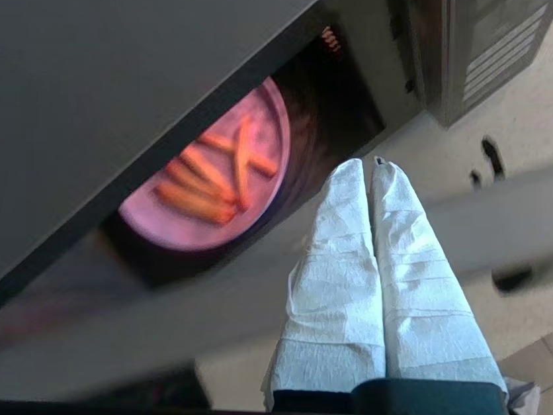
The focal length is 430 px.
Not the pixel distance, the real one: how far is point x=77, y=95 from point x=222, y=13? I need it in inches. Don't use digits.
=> Three inches
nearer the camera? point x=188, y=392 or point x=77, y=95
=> Point x=77, y=95
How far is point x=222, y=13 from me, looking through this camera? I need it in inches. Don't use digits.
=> Seven inches
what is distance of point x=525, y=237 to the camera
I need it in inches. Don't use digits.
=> Five inches
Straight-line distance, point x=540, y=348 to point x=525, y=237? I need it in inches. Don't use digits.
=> Twelve inches
